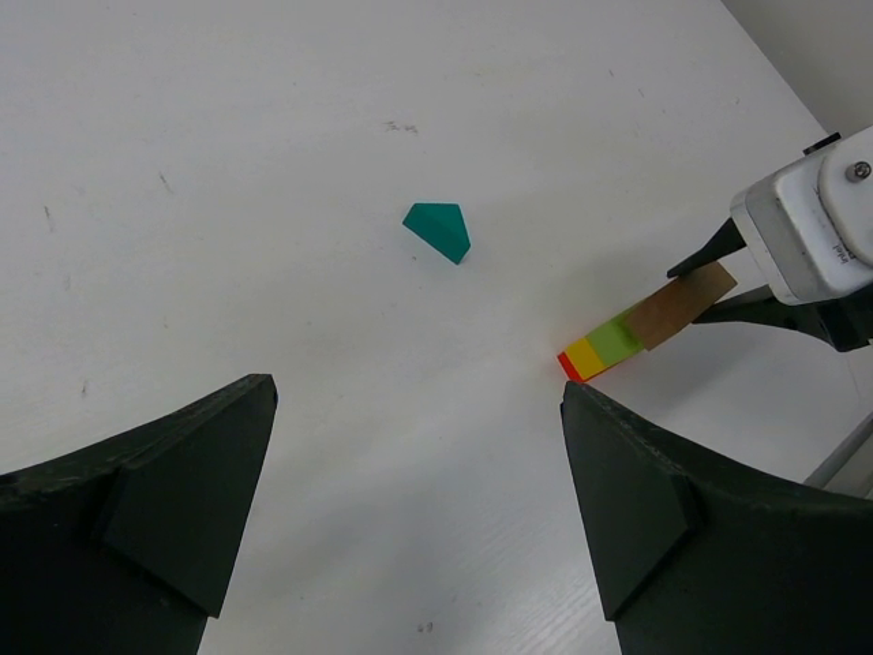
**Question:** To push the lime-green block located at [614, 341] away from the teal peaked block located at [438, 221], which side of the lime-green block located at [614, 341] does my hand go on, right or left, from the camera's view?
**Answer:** left

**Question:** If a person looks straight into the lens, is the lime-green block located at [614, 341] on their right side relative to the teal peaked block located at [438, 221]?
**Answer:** no

